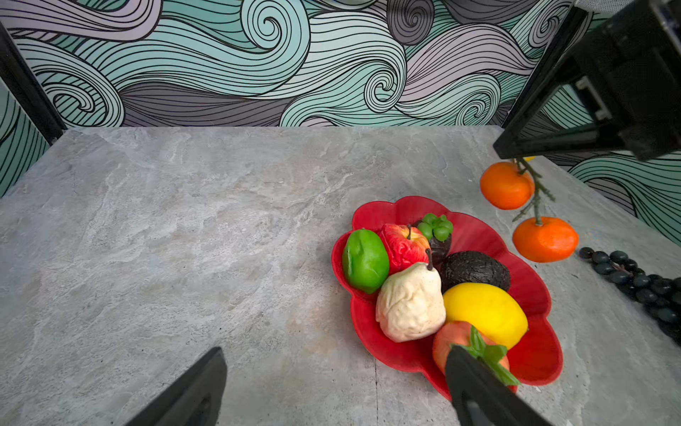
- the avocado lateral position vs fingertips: Right by 17.1 cm.
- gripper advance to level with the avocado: 16.7 cm.
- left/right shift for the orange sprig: Right by 15.0 cm.
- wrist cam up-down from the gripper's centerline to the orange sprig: Up by 1.9 cm.
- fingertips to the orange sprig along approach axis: 13.2 cm.
